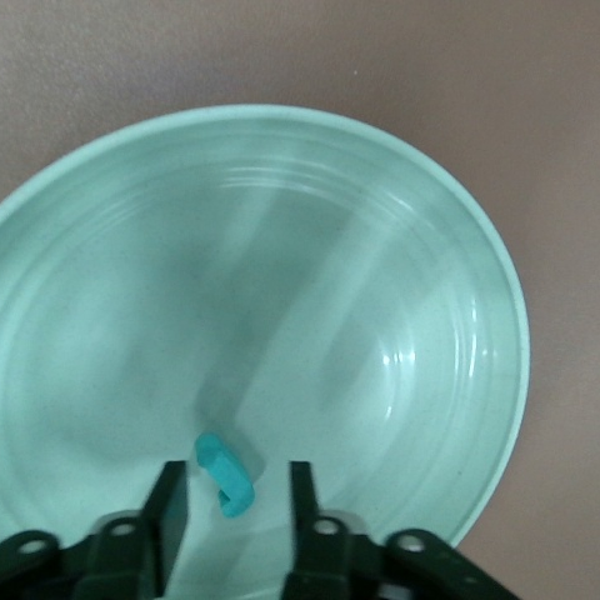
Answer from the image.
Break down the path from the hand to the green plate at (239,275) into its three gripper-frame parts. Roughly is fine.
Right by 0 centimetres; up by 7 centimetres; back by 0 centimetres
